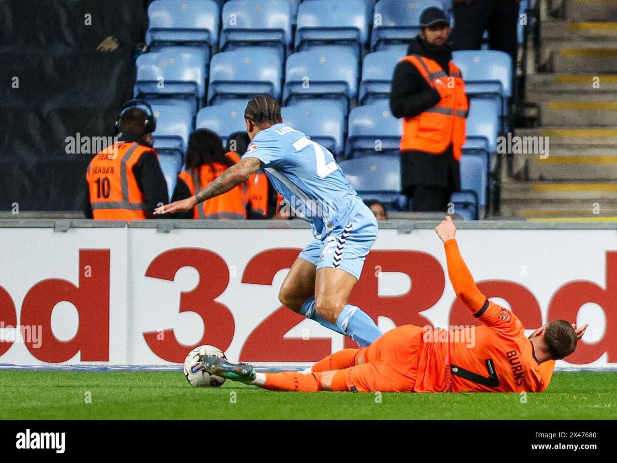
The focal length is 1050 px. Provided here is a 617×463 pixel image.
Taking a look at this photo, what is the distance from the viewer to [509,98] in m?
10.9

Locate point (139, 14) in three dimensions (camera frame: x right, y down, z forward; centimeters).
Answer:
(-204, -261, 1268)

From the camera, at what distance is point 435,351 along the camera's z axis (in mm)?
5759

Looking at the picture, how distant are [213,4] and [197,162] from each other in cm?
455

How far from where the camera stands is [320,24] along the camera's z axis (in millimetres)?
12047

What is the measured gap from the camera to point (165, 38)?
12.2m

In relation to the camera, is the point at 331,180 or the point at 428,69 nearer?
the point at 331,180

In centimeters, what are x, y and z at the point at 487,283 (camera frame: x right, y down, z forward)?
(132, 38, 777)

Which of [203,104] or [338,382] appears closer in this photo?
[338,382]

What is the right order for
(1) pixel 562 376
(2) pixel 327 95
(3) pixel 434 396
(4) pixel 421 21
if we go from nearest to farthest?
(3) pixel 434 396
(1) pixel 562 376
(4) pixel 421 21
(2) pixel 327 95

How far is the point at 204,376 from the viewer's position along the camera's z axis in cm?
603

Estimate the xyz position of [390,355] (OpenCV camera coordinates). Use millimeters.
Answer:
(449, 682, 5782)

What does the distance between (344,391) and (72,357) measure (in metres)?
2.67

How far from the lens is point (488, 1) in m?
10.7

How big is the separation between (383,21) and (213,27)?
6.57 ft

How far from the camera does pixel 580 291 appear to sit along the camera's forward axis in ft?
25.4

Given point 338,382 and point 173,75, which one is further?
point 173,75

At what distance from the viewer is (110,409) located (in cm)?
519

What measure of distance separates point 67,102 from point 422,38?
4541 millimetres

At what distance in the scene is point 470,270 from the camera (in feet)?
25.6

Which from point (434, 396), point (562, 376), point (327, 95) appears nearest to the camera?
point (434, 396)

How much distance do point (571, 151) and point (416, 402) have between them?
589 centimetres

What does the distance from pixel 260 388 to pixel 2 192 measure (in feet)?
18.9
